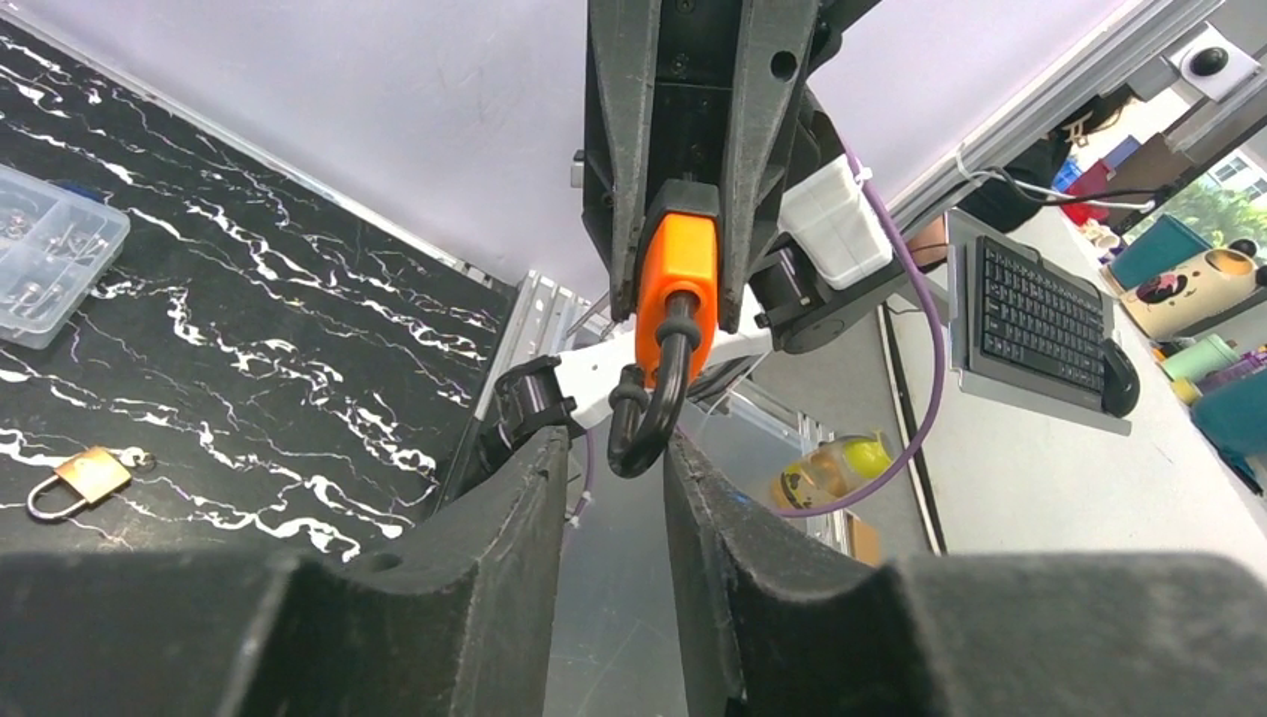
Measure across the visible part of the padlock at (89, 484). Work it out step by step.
Physical size: about 4.0 cm
Edges: (72, 457), (101, 501)
Apparent size = sqrt((101 - 72)^2 + (501 - 457)^2) = 53 px
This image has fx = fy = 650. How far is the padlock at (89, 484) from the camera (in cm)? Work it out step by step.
Distance = focal length * physical size / apparent size = 650 * 4.0 / 53 = 49.1 cm
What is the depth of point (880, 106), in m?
0.662
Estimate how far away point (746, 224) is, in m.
0.183
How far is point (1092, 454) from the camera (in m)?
2.204
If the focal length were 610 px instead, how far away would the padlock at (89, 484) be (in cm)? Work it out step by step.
Distance = focal length * physical size / apparent size = 610 * 4.0 / 53 = 46.0 cm
